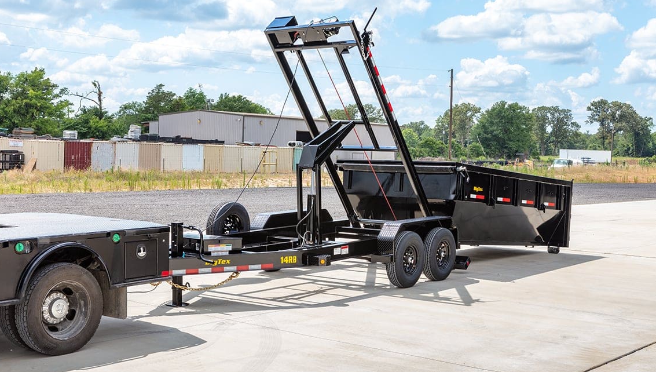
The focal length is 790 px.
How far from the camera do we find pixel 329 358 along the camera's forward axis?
6.54 metres

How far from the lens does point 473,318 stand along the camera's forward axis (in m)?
8.41

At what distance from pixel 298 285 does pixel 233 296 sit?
1199 mm

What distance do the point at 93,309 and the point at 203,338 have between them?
1.09 meters

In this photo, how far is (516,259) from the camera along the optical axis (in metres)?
13.8

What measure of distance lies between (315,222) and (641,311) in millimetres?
4026

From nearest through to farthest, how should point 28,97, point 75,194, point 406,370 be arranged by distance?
1. point 406,370
2. point 75,194
3. point 28,97

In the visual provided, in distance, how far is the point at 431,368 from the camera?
6.34m

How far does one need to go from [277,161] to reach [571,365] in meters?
49.4

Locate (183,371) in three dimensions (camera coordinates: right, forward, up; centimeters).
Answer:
(-110, 601, -142)

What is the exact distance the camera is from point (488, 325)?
8.04 metres

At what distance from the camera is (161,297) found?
9.18 m

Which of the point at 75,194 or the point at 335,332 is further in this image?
the point at 75,194

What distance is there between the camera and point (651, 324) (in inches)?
331

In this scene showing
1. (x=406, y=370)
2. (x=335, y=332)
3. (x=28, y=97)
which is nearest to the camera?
(x=406, y=370)

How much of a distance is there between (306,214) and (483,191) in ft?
10.9

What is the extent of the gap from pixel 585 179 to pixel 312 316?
50156mm

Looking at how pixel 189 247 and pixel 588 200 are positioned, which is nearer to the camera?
pixel 189 247

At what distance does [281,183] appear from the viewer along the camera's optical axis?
42.9 metres

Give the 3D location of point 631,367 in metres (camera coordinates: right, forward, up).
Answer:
(2.54, 6.56, -1.52)

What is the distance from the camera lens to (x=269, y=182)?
143ft

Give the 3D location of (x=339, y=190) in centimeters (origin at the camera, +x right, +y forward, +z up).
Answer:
(17, 1182, -7)

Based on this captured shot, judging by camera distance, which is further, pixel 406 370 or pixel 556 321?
pixel 556 321
